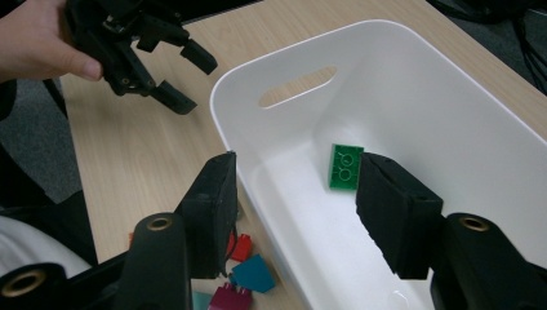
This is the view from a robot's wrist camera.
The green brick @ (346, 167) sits 30.4cm from the camera.
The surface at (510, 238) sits 22.3cm from the camera.
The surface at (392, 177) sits 8.1cm from the camera.
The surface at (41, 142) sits 105.9cm from the camera.
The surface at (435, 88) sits 23.2cm from the camera.
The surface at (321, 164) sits 33.0cm from the camera.
